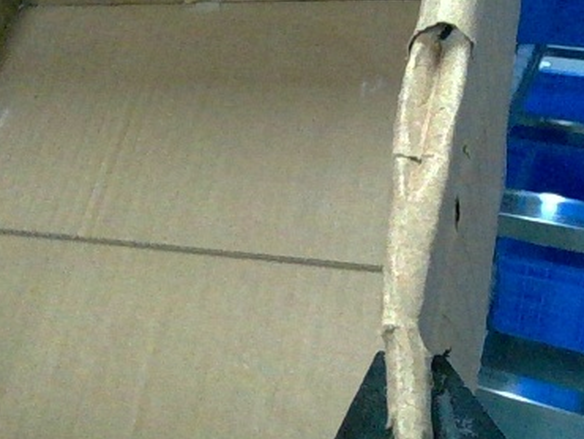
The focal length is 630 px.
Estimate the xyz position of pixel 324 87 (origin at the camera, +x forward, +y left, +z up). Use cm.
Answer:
(32.0, -1.7, 6.7)

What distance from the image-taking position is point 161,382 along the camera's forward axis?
0.28 m

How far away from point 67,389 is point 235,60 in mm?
184

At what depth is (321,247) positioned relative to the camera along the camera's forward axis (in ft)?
0.93

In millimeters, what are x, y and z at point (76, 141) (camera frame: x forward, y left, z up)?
(354, 116, 42)

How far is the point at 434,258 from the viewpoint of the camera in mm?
84

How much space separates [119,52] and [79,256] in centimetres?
12.5

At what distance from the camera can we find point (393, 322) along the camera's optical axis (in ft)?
0.25

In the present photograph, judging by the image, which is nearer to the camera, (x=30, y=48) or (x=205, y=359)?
(x=205, y=359)

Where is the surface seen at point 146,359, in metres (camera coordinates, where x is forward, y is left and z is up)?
(0.286, 0.064, -0.062)

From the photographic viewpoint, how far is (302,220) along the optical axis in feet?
0.96

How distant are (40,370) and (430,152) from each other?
26.6 centimetres

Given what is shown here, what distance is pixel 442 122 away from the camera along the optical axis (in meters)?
0.09

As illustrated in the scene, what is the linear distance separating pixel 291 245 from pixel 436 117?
0.668ft

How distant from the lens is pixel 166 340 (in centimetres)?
28.7

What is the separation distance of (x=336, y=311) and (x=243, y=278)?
47mm

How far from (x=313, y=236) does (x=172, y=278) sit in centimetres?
6.9

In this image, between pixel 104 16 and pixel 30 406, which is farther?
pixel 104 16

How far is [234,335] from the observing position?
0.28 meters

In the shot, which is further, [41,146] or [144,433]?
[41,146]

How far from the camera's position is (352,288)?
272mm
